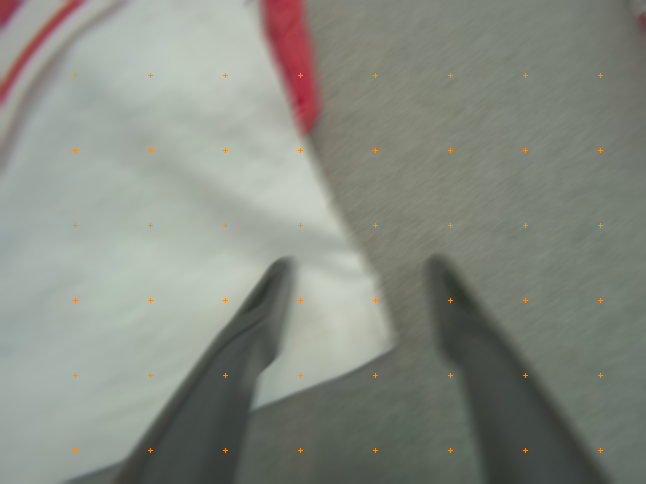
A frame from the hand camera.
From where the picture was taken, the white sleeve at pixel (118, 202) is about 0.092 m away.
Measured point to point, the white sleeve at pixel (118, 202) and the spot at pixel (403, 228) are 0.085 m apart.
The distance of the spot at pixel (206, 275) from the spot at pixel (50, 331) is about 0.045 m.
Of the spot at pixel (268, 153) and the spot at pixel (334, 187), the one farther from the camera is the spot at pixel (334, 187).
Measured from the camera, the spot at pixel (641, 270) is 0.109 m away.
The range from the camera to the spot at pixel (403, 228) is 0.111 m.
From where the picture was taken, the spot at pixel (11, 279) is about 0.093 m away.
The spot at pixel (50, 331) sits 0.096 m from the camera.
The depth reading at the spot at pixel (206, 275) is 0.100 m.
